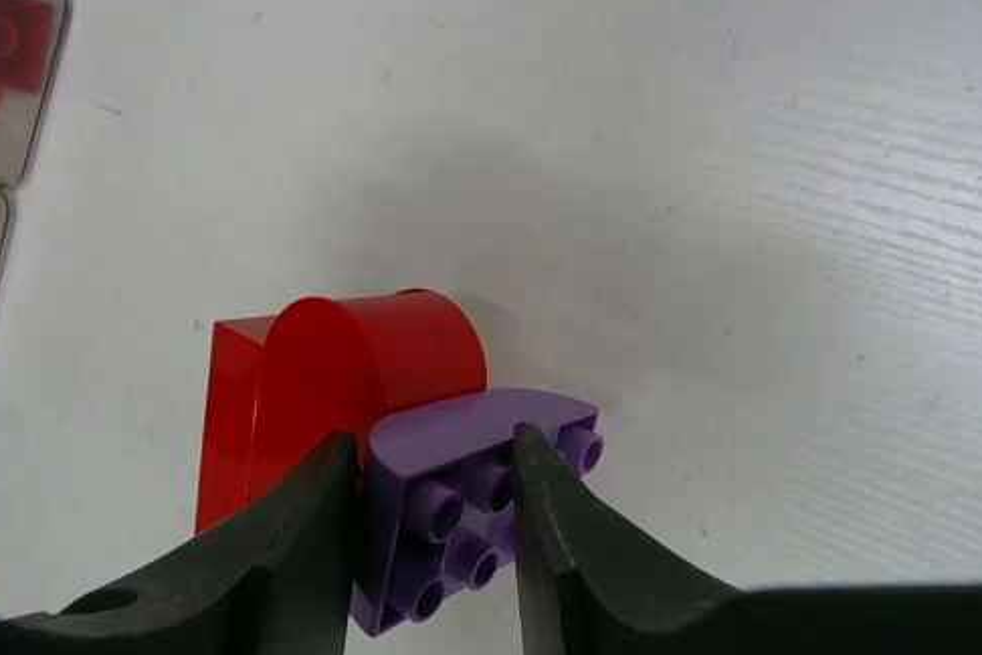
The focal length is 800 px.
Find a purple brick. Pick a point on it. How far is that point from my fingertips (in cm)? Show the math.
Where the fingertips would meet: at (436, 445), depth ≈ 14.9 cm
Purple brick: at (441, 488), depth ≈ 13.4 cm
Ahead = object depth − fingertip depth = 13.4 − 14.9 = -1.5 cm
Right of the fingertips ≈ 0.1 cm
Down from the fingertips ≈ 0.5 cm
Distance = √(ahead² + right² + down²) = √((-1.5)² + 0.1² + 0.5²) = 1.6 cm
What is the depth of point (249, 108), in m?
0.254
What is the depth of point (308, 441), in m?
0.167
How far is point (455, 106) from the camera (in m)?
0.227
